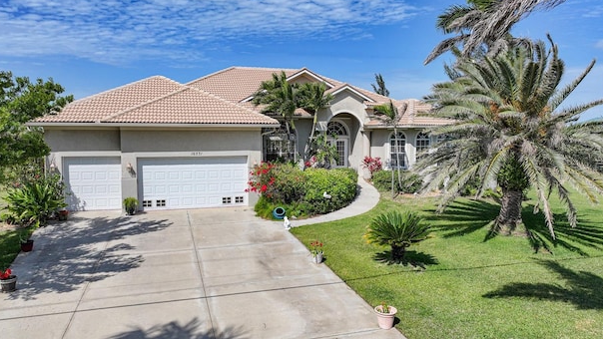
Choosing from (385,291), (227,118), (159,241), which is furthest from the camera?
(227,118)

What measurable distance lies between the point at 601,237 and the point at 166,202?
53.7 ft

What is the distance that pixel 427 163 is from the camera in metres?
14.0

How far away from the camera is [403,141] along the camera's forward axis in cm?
2527

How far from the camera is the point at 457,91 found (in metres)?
13.6

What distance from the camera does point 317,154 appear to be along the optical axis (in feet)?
77.2

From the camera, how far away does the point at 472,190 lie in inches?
863

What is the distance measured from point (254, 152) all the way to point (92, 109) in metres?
7.12

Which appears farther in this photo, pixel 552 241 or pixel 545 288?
pixel 552 241

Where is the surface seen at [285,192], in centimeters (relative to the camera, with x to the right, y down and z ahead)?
(-68, 97, 1705)

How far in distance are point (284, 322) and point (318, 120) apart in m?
17.5

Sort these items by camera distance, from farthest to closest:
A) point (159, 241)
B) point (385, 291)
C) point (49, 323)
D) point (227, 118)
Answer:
point (227, 118) > point (159, 241) > point (385, 291) > point (49, 323)

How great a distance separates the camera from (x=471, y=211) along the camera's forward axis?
692 inches

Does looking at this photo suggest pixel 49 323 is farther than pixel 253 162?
No

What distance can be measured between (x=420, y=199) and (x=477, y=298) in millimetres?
12193

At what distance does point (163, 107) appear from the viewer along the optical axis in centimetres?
1808

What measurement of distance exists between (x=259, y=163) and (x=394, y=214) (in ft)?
29.7

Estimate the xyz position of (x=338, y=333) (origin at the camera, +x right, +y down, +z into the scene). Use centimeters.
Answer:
(65, 287, 723)

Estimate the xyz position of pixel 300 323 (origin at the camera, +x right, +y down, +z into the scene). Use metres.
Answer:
(-0.03, 2.82, 7.56)

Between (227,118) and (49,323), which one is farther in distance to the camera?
(227,118)

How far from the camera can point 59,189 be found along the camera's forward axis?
16.4 meters

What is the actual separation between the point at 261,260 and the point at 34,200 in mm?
9254

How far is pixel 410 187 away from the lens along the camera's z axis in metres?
21.8
